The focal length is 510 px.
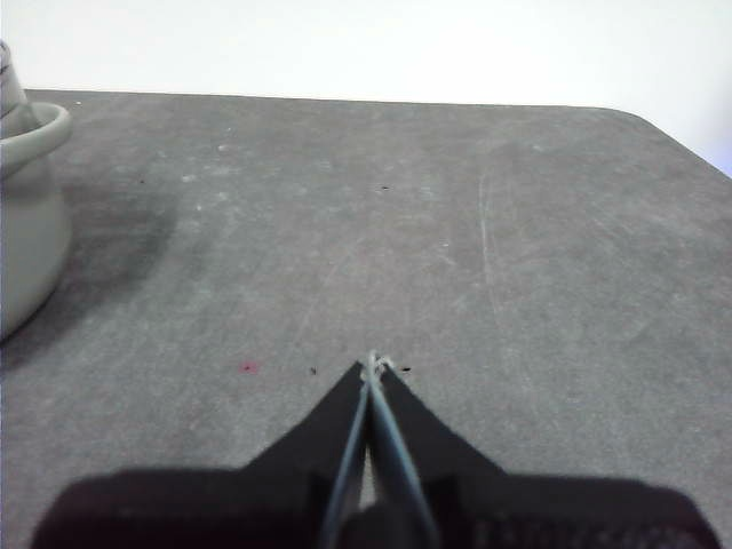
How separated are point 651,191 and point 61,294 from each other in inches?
20.48

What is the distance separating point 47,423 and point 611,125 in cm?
70.6

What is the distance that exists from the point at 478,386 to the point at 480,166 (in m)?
0.322

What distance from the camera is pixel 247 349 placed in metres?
0.301

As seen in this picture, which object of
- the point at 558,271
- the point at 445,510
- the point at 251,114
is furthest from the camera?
the point at 251,114

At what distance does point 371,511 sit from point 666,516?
48 mm

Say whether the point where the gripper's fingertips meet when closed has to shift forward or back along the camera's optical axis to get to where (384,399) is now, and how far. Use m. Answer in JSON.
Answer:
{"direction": "back", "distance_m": 0.029}

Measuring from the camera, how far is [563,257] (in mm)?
405

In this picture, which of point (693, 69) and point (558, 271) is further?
point (693, 69)

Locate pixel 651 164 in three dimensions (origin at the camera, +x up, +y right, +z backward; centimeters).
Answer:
(12.2, 31.0, -58.1)

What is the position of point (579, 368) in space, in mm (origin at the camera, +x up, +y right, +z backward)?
(-56, 120, -303)

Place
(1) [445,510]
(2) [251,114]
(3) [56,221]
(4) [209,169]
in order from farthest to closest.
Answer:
(2) [251,114] > (4) [209,169] > (3) [56,221] > (1) [445,510]

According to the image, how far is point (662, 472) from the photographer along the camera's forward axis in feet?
0.811

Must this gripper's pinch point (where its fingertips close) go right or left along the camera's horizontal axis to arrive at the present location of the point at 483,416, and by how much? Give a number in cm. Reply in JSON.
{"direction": "right", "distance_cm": 5.7}

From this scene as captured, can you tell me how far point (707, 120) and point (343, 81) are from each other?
20.85 inches

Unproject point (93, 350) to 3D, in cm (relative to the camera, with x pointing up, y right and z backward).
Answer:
(-4.4, -16.0, -29.3)

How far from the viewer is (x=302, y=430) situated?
91mm

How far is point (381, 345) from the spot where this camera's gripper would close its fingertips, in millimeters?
177

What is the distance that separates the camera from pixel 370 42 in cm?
68.1

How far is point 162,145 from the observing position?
1.806 ft

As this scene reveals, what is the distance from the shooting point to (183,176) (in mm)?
491

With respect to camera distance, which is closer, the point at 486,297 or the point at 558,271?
the point at 486,297

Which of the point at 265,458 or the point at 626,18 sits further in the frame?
the point at 626,18

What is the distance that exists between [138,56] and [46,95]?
0.130m

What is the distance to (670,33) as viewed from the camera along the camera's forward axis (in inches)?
26.85

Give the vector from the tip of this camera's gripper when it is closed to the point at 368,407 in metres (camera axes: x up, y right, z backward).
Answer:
(-0.003, -0.001, 0.023)

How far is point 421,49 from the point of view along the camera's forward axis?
688 millimetres
